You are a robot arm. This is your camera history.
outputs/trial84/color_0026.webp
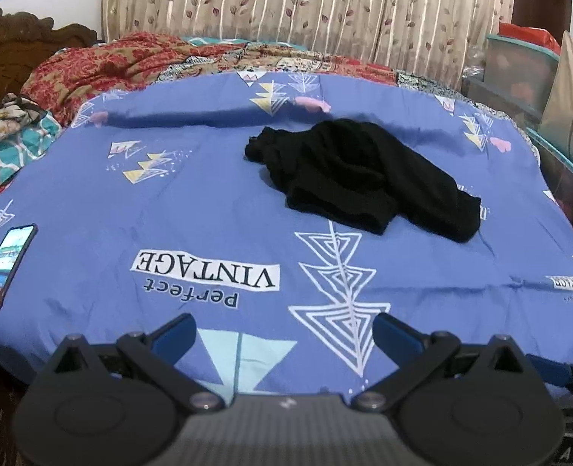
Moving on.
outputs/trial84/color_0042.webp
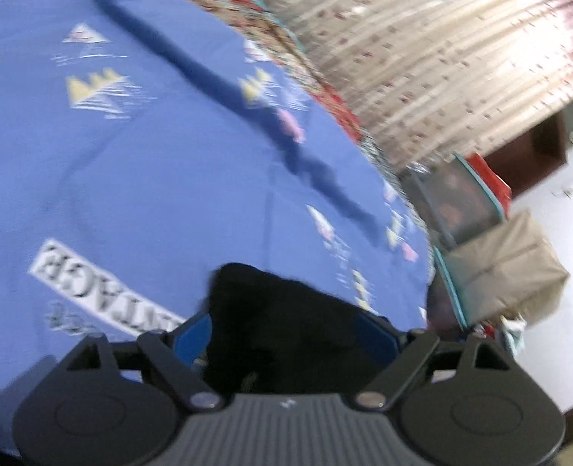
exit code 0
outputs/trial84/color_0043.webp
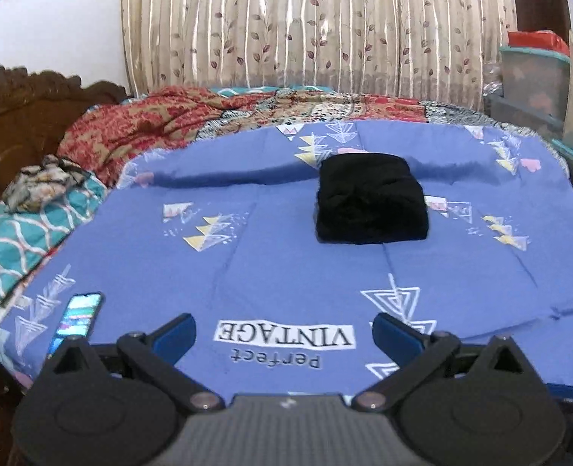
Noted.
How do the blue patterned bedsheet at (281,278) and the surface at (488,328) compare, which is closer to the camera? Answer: the surface at (488,328)
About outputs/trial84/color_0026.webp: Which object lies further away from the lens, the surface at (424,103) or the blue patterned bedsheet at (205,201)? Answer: the surface at (424,103)
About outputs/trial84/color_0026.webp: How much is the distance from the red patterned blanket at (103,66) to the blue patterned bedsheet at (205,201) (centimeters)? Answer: 79 cm
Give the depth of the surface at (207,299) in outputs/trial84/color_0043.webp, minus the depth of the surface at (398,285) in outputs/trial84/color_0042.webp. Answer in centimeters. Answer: -42 cm
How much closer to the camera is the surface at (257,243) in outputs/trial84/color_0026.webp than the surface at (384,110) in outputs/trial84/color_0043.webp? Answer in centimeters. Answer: 56 cm
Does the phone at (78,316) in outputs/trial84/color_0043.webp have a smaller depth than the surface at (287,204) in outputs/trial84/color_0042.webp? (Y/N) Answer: Y
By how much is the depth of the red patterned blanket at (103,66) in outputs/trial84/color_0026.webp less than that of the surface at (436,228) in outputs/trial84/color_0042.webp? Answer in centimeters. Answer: 47 cm
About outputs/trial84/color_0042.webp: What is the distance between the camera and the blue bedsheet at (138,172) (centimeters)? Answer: 27 cm
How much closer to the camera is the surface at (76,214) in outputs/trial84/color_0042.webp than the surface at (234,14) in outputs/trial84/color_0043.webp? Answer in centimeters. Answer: 91 cm
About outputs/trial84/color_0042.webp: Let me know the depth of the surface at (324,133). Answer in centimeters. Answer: 65 cm
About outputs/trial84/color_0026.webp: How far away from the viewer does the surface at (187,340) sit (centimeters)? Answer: 12 cm
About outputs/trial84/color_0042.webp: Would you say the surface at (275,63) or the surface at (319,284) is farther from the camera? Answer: the surface at (275,63)
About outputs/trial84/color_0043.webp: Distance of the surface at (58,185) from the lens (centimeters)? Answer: 56 cm
